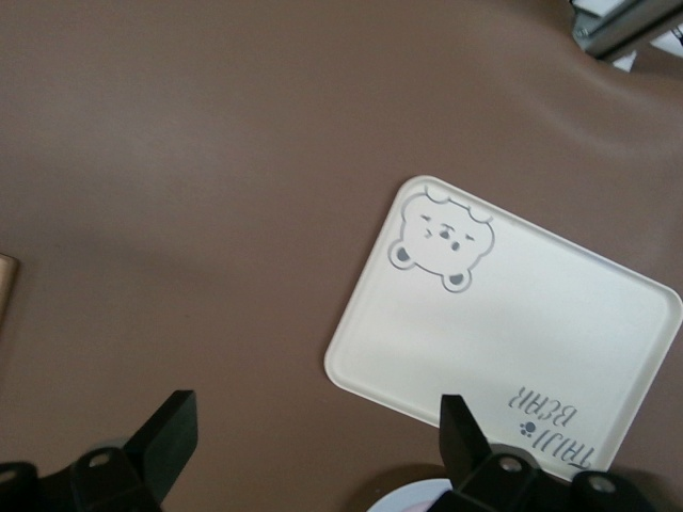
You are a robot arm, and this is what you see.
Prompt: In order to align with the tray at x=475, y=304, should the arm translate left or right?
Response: right

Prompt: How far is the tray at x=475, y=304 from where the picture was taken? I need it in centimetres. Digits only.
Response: 49.2

